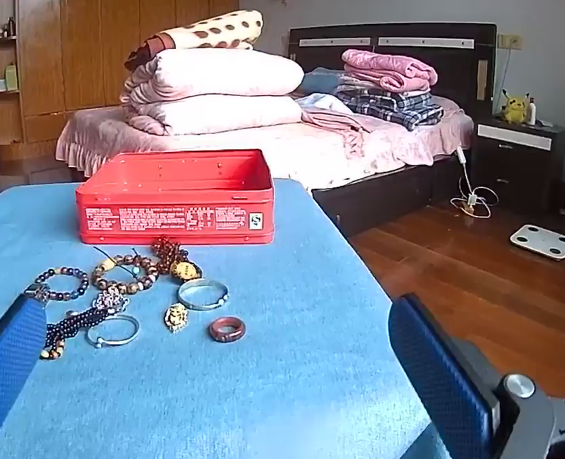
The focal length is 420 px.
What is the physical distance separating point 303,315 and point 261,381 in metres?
0.096

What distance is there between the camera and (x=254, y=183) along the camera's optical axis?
713mm

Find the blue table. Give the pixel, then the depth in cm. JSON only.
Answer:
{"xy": [149, 452], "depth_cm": 22.5}

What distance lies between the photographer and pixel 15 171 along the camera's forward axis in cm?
289.5

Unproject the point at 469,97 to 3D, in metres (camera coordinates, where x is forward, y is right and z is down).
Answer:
(2.428, 1.244, -0.810)

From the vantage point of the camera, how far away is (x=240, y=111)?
1.561m

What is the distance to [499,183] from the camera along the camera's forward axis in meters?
2.114

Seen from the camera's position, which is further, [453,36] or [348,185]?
[453,36]

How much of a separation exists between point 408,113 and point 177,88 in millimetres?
1123

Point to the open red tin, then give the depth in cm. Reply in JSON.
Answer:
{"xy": [176, 208], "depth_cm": 48.7}

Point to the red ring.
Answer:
(227, 328)

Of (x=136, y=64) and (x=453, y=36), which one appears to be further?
(x=453, y=36)

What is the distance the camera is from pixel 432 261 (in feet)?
5.295

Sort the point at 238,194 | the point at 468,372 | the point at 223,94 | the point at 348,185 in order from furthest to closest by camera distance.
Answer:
the point at 348,185 → the point at 223,94 → the point at 238,194 → the point at 468,372

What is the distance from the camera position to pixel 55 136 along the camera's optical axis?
3266mm

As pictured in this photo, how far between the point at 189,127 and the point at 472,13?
2.078 meters

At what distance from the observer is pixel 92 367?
0.288 metres

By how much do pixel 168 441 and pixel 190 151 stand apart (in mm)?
537

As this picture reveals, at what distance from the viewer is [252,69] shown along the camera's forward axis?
5.076 ft

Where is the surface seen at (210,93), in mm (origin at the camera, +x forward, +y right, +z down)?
(1479, -263, -506)
